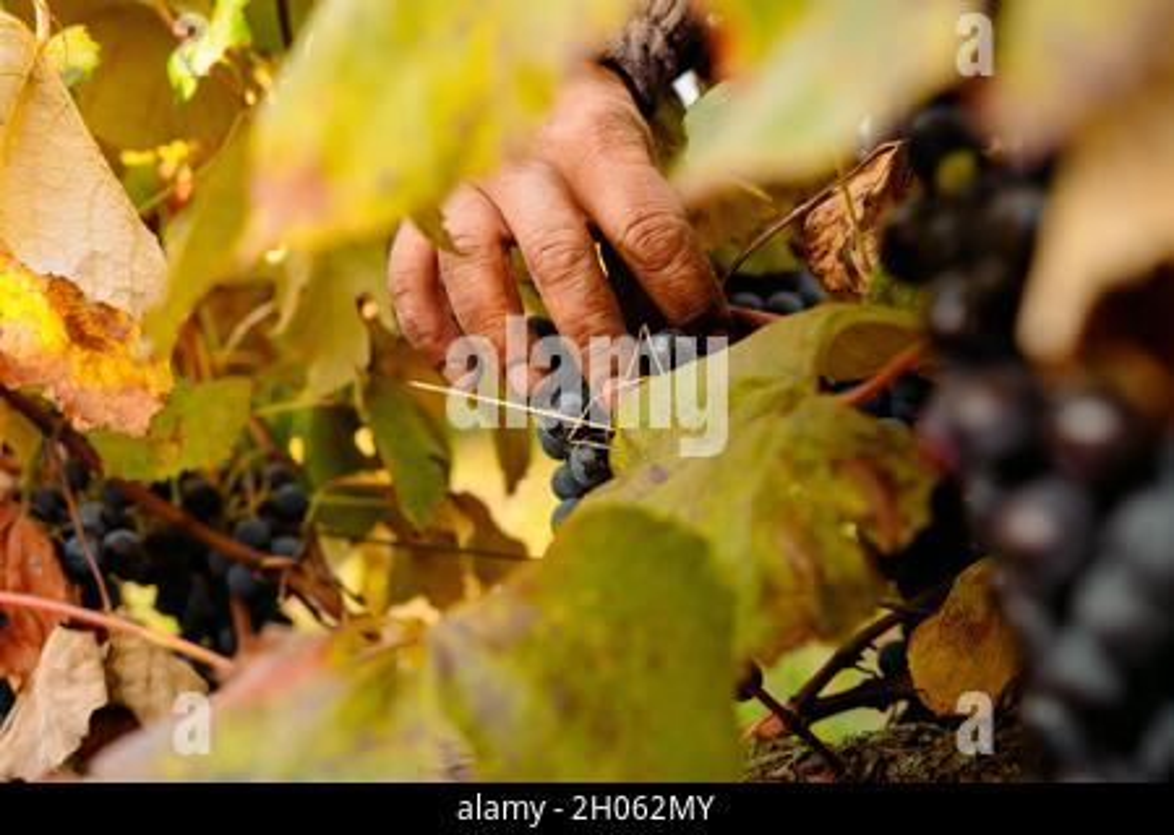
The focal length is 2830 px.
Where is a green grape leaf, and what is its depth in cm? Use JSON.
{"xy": [496, 682], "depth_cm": 52.2}
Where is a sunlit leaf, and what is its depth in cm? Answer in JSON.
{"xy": [181, 431], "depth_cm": 90.0}
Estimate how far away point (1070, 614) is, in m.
0.45
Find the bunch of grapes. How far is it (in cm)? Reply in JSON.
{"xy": [176, 551], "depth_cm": 98.1}
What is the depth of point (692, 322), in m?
0.70
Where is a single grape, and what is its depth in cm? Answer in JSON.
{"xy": [1044, 531], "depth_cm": 44.7}
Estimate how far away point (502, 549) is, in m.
1.06
